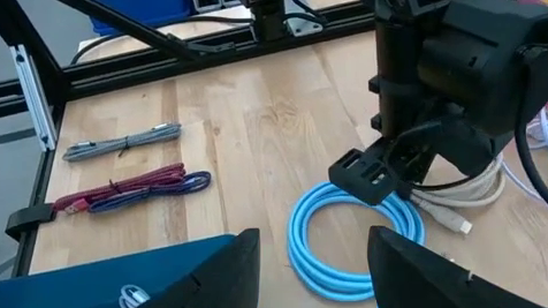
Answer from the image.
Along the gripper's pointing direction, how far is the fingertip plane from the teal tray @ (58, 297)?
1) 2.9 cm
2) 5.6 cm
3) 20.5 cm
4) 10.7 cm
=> 3)
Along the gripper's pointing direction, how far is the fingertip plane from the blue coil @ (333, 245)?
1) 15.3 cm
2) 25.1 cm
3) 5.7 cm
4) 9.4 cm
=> 2)
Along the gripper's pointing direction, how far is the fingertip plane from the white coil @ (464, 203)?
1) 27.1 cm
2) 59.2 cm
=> 1)
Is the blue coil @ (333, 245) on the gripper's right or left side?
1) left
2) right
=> 2)
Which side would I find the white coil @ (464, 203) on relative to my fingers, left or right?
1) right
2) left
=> 1)
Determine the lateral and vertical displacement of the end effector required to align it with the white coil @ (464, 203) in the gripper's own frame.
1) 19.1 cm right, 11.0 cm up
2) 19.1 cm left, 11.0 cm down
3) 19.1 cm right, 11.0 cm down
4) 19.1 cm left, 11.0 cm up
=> 3)
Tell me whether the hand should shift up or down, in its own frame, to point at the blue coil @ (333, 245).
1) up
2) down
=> 2)
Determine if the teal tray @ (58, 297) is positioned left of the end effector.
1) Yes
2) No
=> 1)
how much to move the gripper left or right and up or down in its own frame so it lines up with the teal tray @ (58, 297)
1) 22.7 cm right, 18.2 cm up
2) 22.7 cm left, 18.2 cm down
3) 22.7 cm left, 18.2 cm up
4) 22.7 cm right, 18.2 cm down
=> 2)
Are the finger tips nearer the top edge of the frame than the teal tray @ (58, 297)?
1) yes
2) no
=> 1)
